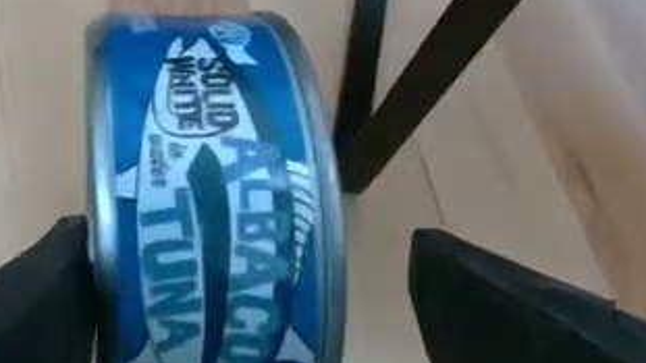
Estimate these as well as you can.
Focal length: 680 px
Question: Tell which is farther away: the surface at (499,214) or the blue can seen at (208,247).
Answer: the surface at (499,214)

Question: the surface at (499,357) or the surface at (17,69) nearer to camera
Answer: the surface at (499,357)

Question: Compute the depth of the surface at (497,220) in camera coordinates.
Answer: approx. 21.1 centimetres

Question: What is the distance between the blue can seen at (208,247) and the surface at (169,23), measured point to point?
Answer: approx. 3.9 centimetres

Question: Who is nearer to the camera, the surface at (572,243) or the surface at (287,142)?
Answer: the surface at (287,142)

Question: Please compute the straight-line distance between the surface at (17,69) and the surface at (497,220).
Answer: approx. 14.6 centimetres

Question: How much is the distance from the surface at (499,357) to the surface at (499,214)?
Answer: approx. 12.9 centimetres

